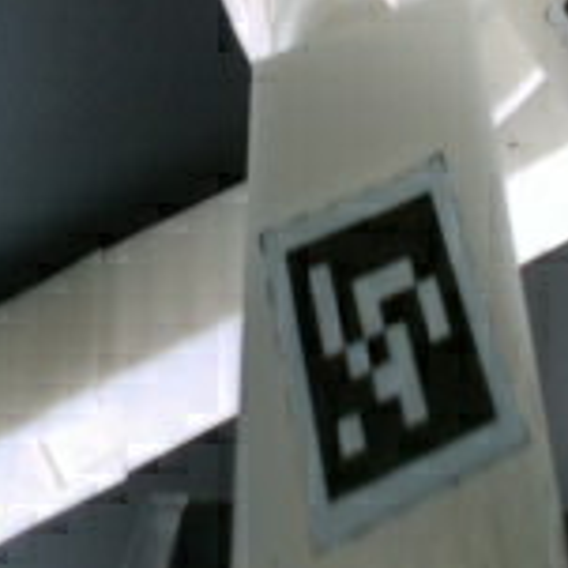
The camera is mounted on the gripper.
> Distance of pixel (122, 257) from the lens?
16.8 cm or so.
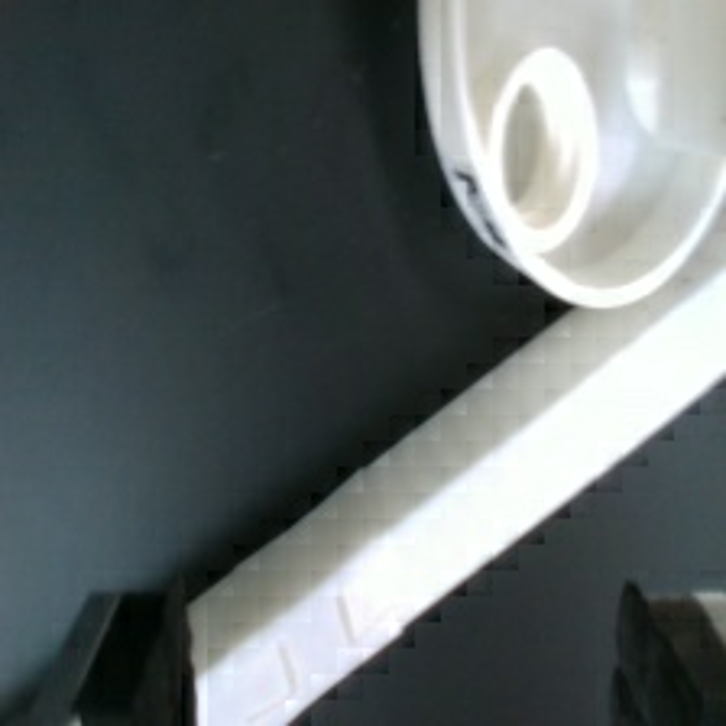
> Distance of pixel (542, 82) from the lens?
15.2 cm or so.
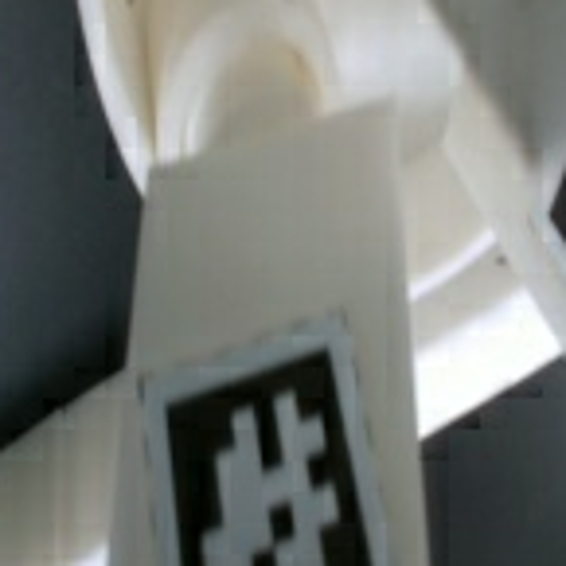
> Distance of pixel (552, 353) from the lens?
15.0 cm or so.
